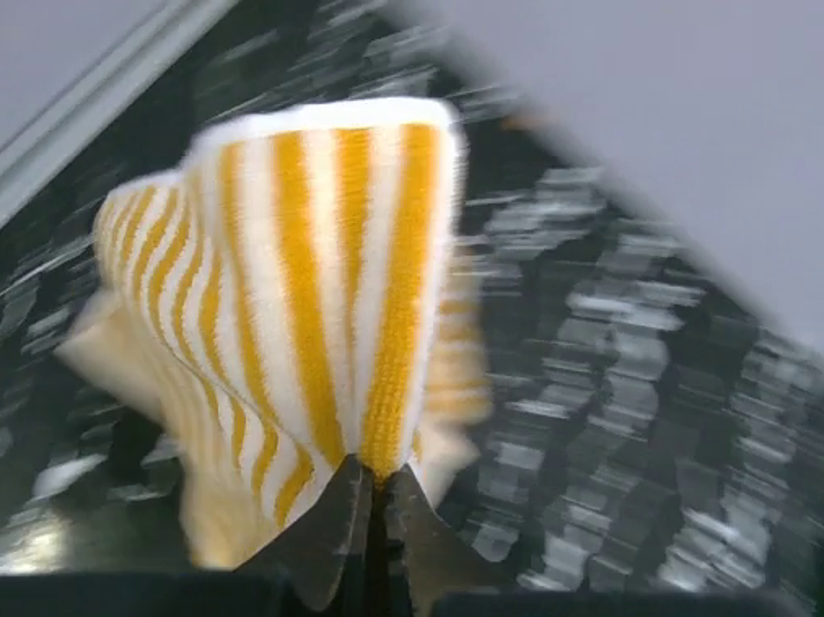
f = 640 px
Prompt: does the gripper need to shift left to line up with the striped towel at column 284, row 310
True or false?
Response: True.

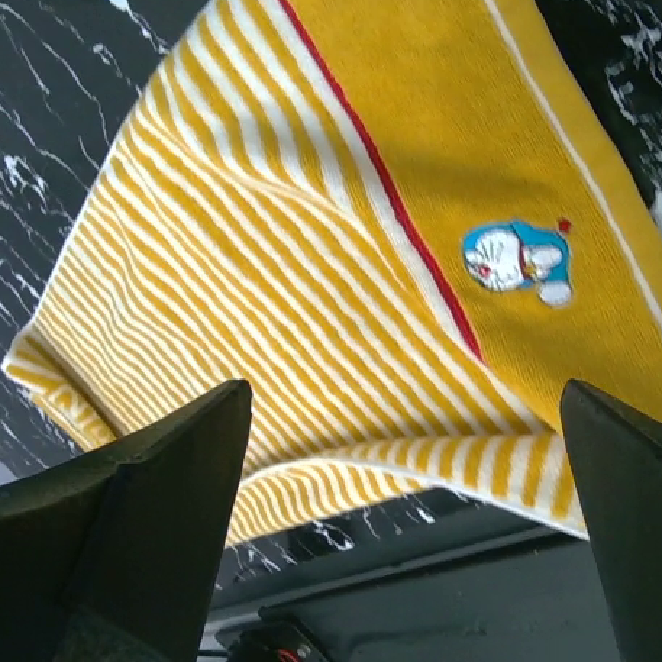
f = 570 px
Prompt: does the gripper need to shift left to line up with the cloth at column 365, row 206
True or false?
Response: True.

